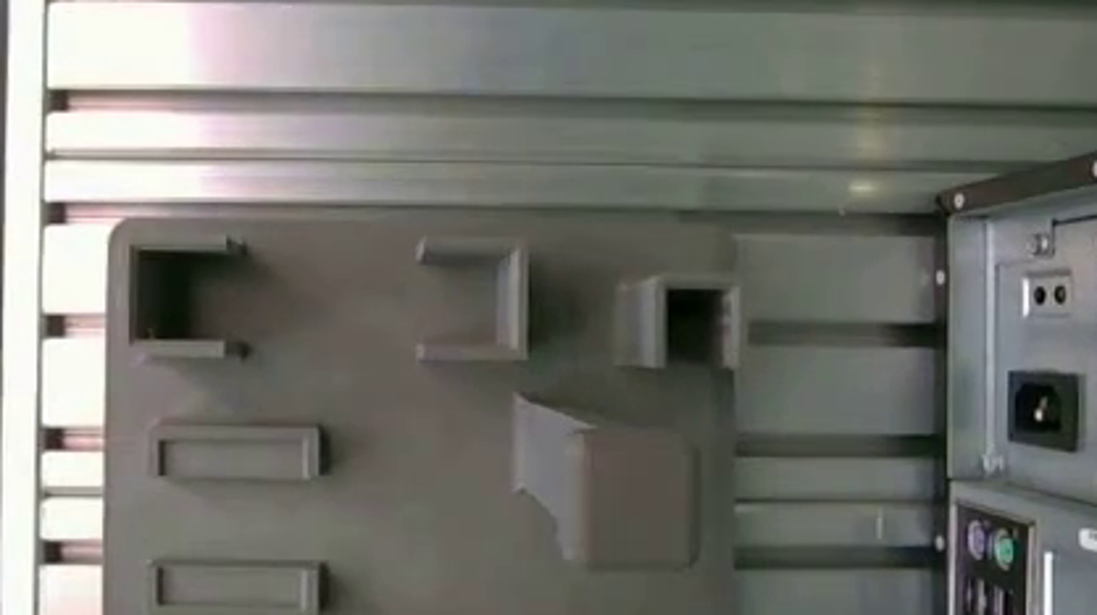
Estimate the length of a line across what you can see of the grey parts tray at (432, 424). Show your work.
Physical span ≈ 21.6 cm
Edges: (106, 513), (730, 513)
Apparent span = 730 − 106 = 624 px
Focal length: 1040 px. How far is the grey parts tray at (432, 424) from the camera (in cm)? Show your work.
Distance = focal length × physical span / apparent span = 1040 × 21.6 / 624 = 36.0 cm
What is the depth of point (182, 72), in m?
0.368
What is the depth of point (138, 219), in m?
0.362
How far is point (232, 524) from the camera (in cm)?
35.8
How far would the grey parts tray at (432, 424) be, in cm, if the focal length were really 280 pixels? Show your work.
Distance = focal length × physical span / apparent span = 280 × 21.6 / 624 = 9.7 cm
